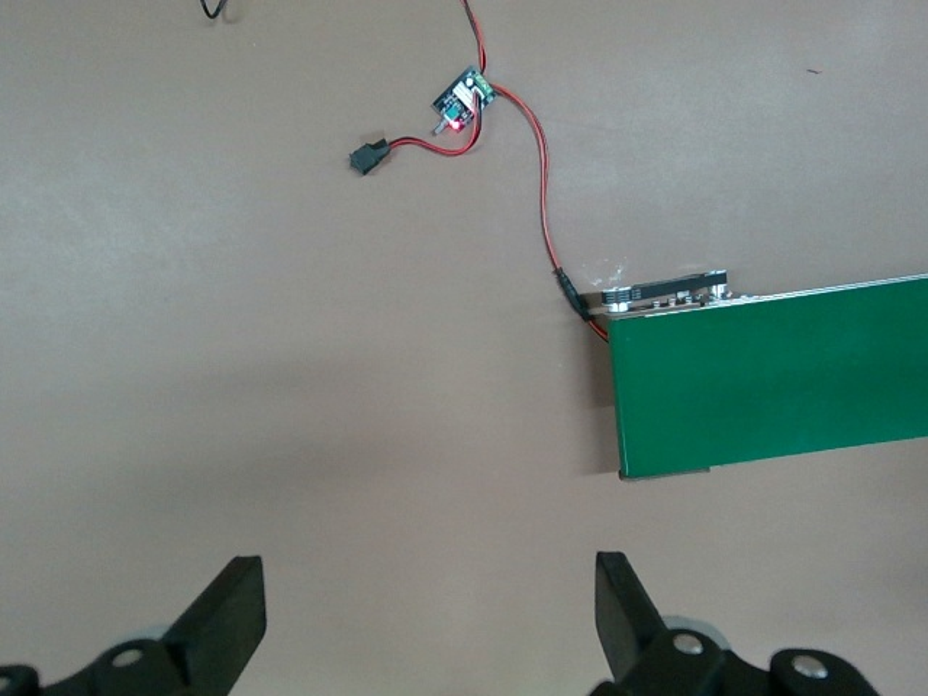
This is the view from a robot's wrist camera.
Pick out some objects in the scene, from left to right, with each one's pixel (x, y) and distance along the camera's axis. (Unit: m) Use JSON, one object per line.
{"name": "red black wire", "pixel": [532, 121], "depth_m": 0.522}
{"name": "green circuit board", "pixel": [843, 366], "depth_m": 0.499}

